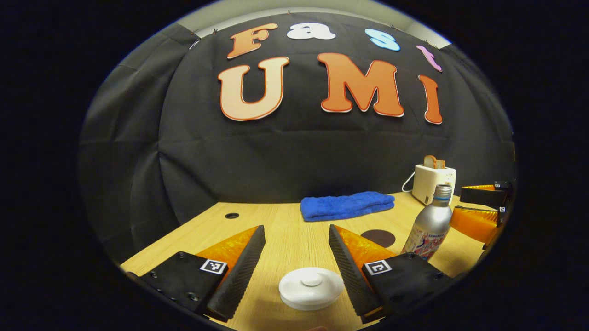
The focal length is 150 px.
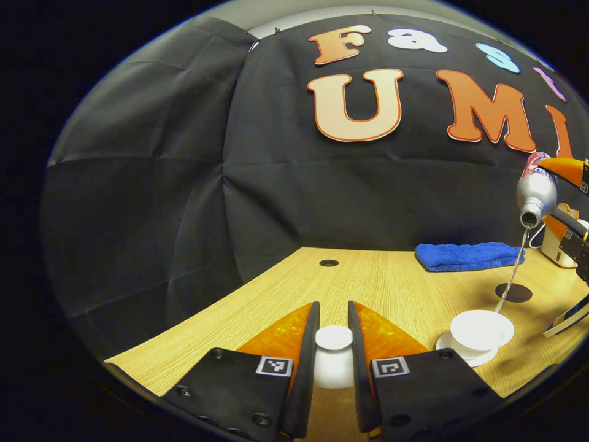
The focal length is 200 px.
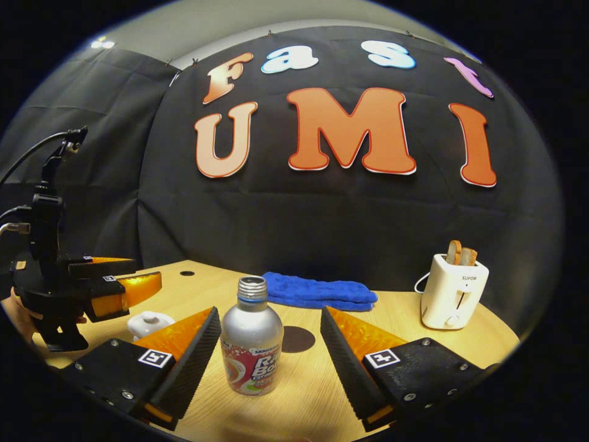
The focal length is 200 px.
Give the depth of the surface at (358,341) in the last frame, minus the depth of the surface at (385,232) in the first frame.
-214 millimetres
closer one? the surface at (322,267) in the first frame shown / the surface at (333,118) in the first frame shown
the surface at (322,267) in the first frame shown
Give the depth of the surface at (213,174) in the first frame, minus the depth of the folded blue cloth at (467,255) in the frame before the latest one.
198 millimetres
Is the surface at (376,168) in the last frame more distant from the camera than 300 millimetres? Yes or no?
yes
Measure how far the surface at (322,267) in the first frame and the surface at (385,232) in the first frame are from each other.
209 millimetres
